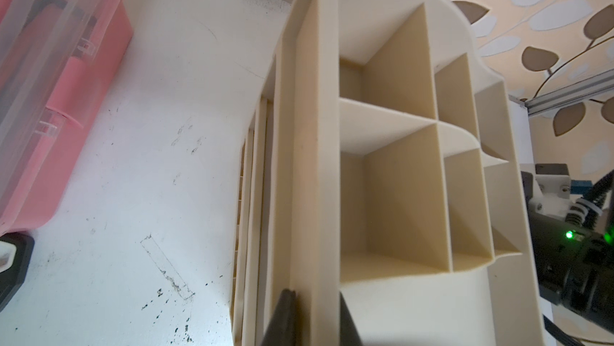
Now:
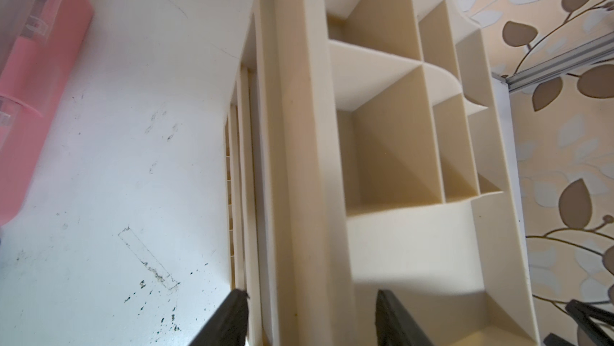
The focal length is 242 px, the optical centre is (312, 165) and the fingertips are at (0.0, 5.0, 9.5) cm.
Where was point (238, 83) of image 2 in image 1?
[257, 111]
